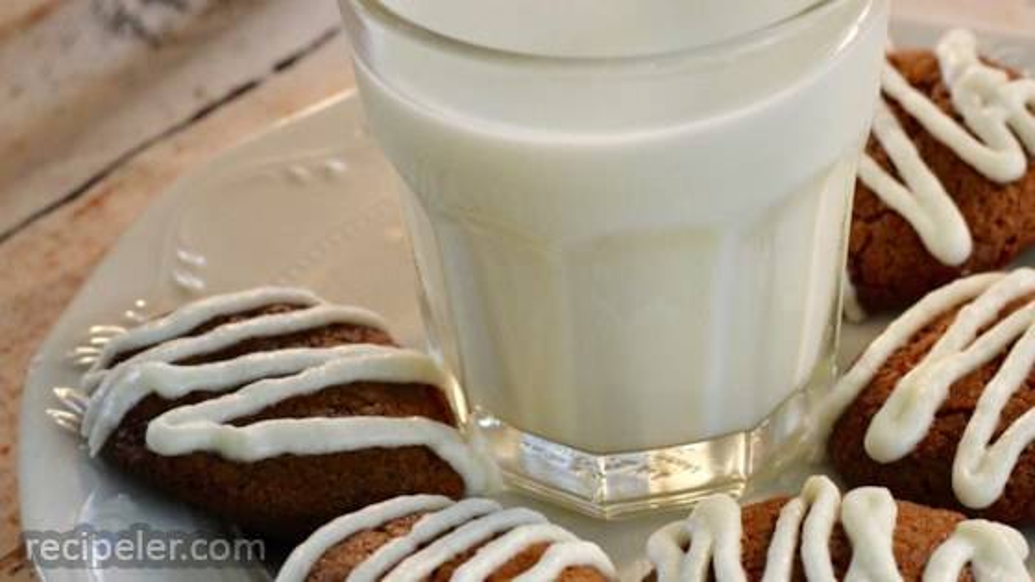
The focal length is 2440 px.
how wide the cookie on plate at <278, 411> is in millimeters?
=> 38mm
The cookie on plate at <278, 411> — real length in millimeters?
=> 62mm
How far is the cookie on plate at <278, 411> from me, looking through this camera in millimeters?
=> 375mm
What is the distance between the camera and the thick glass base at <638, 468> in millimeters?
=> 391mm
